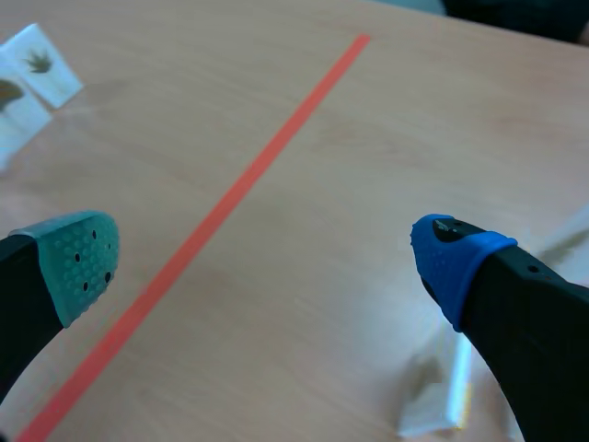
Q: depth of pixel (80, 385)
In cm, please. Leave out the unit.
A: 29.6
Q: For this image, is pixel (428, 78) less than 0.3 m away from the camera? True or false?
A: false
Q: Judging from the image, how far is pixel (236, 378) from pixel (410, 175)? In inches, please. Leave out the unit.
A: 10.4
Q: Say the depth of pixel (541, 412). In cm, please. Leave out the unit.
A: 6.8
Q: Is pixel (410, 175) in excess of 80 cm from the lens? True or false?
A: false
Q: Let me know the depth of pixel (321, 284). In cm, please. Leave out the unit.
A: 33.0
